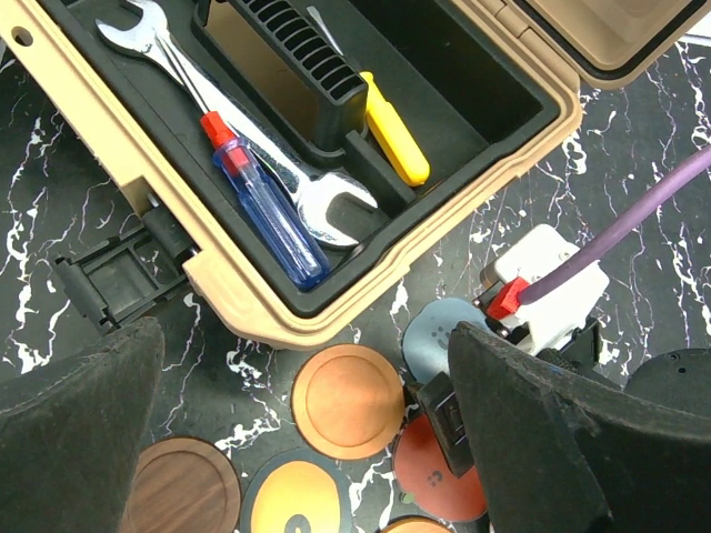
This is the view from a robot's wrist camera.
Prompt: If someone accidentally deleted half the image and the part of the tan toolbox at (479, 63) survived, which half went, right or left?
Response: left

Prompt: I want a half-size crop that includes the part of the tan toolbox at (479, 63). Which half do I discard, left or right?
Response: left

